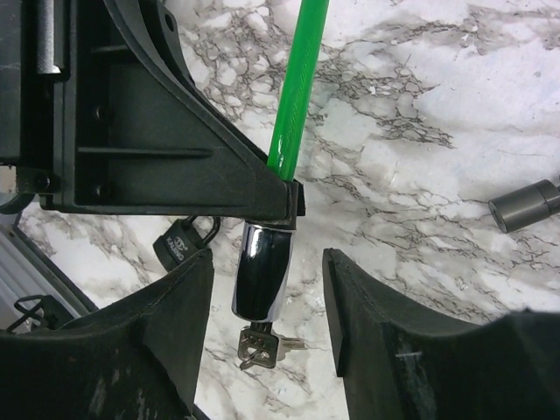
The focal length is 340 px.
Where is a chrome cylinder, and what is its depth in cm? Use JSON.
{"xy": [265, 253], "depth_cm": 13.5}
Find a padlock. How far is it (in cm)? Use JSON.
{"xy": [181, 241], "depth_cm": 38.7}
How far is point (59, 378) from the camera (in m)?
0.053
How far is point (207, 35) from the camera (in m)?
0.418
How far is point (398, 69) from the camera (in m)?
0.317
